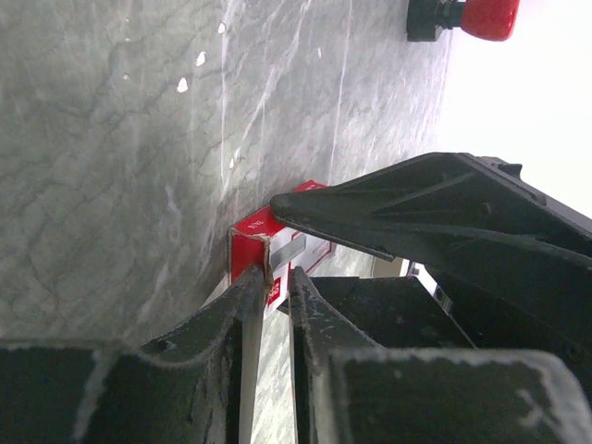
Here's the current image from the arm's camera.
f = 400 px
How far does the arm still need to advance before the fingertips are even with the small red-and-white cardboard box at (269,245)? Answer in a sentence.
Along the gripper's pointing direction, the small red-and-white cardboard box at (269,245) lies ahead of the fingertips by 0.5 centimeters.
